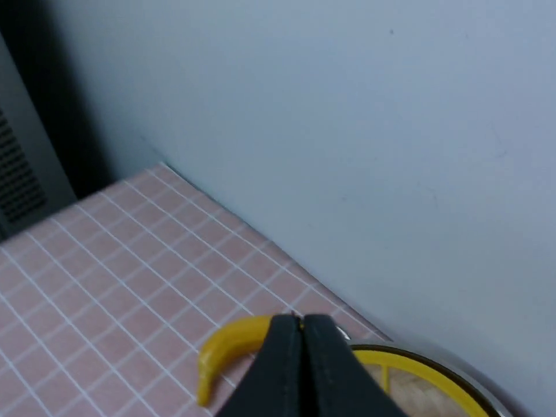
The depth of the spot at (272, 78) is 44.9 centimeters.
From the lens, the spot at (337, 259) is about 55.6 centimeters away.
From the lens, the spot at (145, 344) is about 60.2 centimeters away.
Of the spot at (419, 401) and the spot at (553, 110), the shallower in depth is the spot at (553, 110).
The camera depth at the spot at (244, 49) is 46.4 centimeters.
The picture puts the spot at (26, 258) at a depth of 73.7 centimeters.
